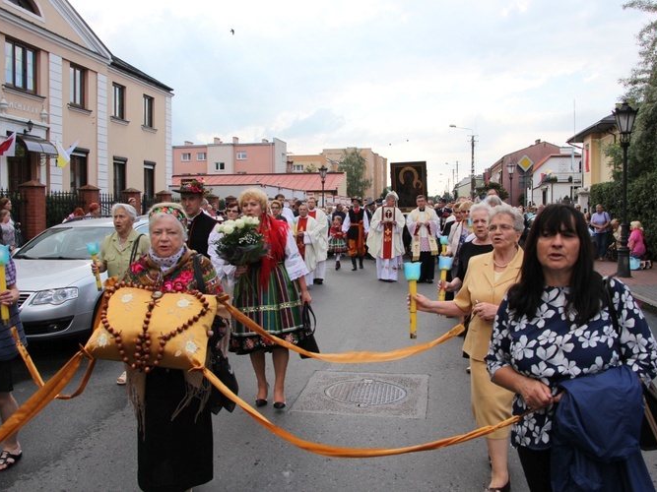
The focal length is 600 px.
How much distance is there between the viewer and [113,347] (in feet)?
10.2

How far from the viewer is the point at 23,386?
19.6 feet

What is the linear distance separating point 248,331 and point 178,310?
1.94 m

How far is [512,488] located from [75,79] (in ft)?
78.7

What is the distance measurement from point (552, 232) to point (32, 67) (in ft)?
74.1

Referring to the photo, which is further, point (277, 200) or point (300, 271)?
point (277, 200)

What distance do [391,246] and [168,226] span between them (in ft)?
36.9

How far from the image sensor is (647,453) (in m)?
4.38

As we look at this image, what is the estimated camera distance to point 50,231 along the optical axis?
8816mm

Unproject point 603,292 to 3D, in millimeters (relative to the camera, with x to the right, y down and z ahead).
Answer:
(1101, 188, 2396)

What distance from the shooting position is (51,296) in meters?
6.82

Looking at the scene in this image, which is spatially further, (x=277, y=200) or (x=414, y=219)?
(x=414, y=219)

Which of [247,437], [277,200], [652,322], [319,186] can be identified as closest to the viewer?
[247,437]

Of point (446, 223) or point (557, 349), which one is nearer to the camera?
point (557, 349)

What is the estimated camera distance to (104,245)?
6.07 meters

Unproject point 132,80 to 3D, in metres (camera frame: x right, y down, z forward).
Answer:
(-8.83, -7.47, 26.93)

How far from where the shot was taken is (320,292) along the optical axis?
1260cm

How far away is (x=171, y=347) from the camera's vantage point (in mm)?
3065

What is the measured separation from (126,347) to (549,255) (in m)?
2.11

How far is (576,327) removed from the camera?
93.5 inches

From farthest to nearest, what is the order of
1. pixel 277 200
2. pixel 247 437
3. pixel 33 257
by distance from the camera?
pixel 277 200 → pixel 33 257 → pixel 247 437

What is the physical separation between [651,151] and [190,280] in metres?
21.5

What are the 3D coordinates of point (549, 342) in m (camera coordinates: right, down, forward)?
(0.89, 0.39, 2.40)
